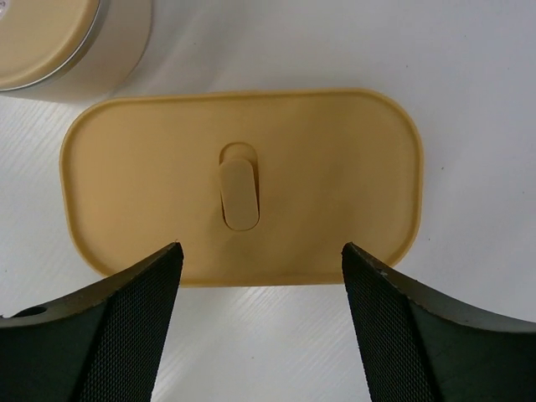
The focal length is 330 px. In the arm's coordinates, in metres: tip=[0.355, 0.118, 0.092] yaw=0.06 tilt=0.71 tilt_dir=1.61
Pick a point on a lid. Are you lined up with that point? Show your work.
Lid: pixel (263, 180)
Where the gripper would land if lowered vertically: (259, 232)
Error right in the image ≈ 0.002 m
Error up in the image ≈ 0.029 m
Image right, in the arm's axes = (cos(yaw), sin(yaw)) = (cos(0.06), sin(0.06)) = (0.998, 0.060)
Image up, in the arm's axes = (-sin(yaw), cos(yaw)) = (-0.060, 0.998)
Move = error right × image right + error up × image up = 0.002 × (0.998, 0.060) + 0.029 × (-0.060, 0.998) = (0.000, 0.029) m
Goal = tip + move = (0.355, 0.118) + (0.000, 0.029) = (0.355, 0.147) m
Length of the move = √(0.000² + 0.029²) = 0.029 m
Lined up (within 0.02 m)? 0.029 ≥ 0.02, so no
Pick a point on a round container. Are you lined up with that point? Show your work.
Round container: pixel (68, 50)
Where the gripper would land if lowered vertically: (259, 232)
Error right in the image ≈ -0.083 m
Error up in the image ≈ 0.086 m
Image right, in the arm's axes = (cos(yaw), sin(yaw)) = (cos(0.06), sin(0.06)) = (0.998, 0.060)
Image up, in the arm's axes = (-sin(yaw), cos(yaw)) = (-0.060, 0.998)
Move = error right × image right + error up × image up = -0.083 × (0.998, 0.060) + 0.086 × (-0.060, 0.998) = (-0.088, 0.081) m
Goal = tip + move = (0.355, 0.118) + (-0.088, 0.081) = (0.267, 0.199) m
Length of the move = √((-0.088)² + 0.081²) = 0.120 m
Lined up (within 0.02 m)? 0.120 ≥ 0.02, so no
